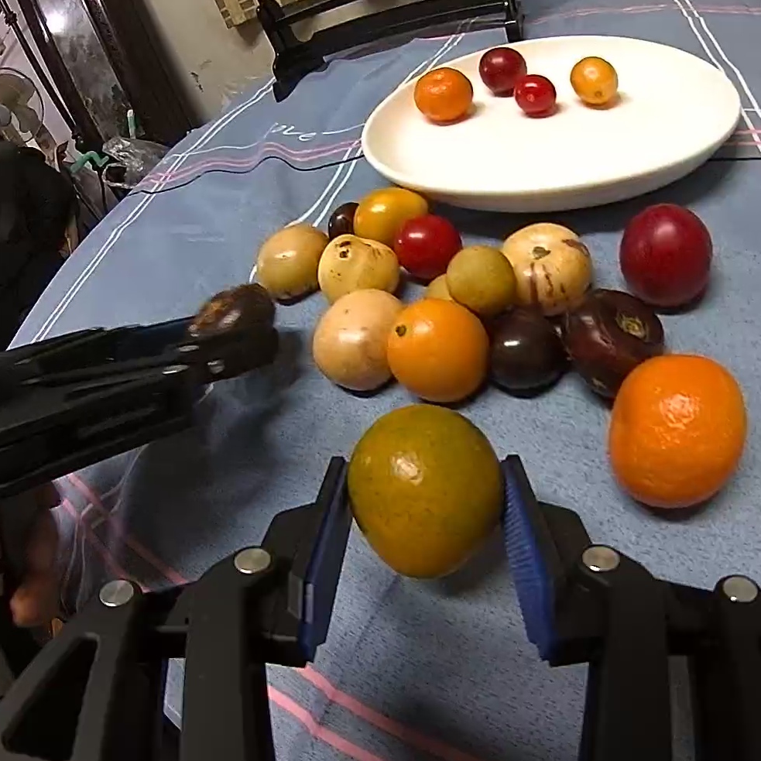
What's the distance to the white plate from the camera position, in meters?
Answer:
0.280
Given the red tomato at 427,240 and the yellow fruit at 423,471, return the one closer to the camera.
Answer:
yellow fruit
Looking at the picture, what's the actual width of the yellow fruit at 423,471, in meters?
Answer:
0.037
